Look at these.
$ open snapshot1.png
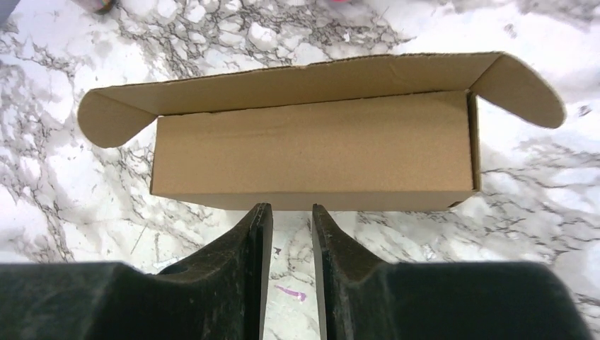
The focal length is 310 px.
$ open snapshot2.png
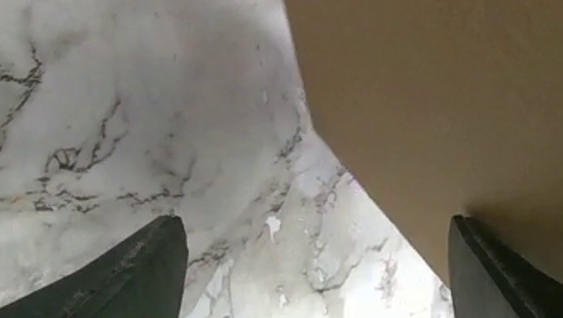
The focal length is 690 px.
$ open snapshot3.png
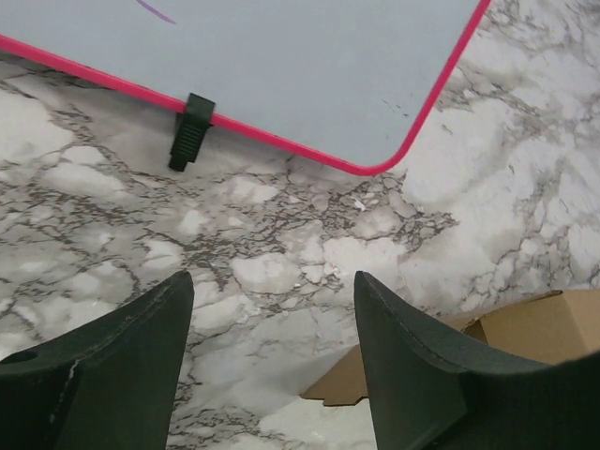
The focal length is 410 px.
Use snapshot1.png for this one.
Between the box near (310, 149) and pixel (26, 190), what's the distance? Around 0.369m
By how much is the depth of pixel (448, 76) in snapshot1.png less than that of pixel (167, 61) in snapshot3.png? 0.062m
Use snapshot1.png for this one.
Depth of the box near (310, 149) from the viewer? Around 0.160m
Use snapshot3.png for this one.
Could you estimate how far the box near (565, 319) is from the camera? Around 0.183m
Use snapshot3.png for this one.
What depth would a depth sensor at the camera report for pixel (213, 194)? Around 0.222m
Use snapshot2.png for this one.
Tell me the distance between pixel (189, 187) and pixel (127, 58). Around 0.043m
